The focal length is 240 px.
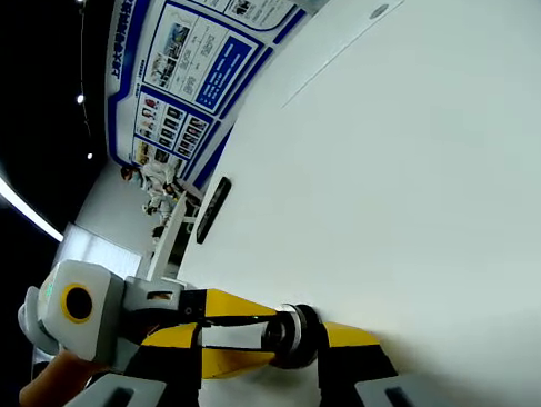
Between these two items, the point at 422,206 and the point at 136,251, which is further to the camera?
the point at 136,251

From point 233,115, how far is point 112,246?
310.3cm

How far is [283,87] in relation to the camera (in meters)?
0.492

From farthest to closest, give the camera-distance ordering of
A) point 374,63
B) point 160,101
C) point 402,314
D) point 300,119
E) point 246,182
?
point 160,101 > point 246,182 > point 300,119 > point 374,63 > point 402,314

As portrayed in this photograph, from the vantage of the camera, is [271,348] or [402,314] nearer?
[402,314]

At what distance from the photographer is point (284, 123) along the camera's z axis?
1.189 ft

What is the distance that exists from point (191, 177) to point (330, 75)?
3848mm

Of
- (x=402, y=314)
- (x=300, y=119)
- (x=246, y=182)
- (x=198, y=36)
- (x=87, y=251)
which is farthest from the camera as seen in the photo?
(x=87, y=251)

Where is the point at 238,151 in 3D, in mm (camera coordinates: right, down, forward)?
(-82, -133, 592)

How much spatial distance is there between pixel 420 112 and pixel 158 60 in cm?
274.2

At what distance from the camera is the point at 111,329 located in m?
0.130

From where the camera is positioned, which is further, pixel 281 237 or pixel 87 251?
pixel 87 251

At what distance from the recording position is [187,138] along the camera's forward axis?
10.024 ft

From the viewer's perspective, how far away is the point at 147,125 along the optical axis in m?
2.904

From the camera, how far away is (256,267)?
23.8cm

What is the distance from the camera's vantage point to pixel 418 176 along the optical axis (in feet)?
0.378

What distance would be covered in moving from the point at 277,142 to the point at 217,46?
7.050 ft

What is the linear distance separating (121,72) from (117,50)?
335 mm

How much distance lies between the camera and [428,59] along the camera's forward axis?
13.2 centimetres

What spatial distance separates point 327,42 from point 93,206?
4674mm

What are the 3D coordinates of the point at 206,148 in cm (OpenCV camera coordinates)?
(-90.6, -78.7, 319.2)

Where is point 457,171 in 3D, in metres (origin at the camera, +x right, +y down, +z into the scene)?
(0.096, -0.018, 0.092)

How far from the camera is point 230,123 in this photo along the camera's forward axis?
9.022ft
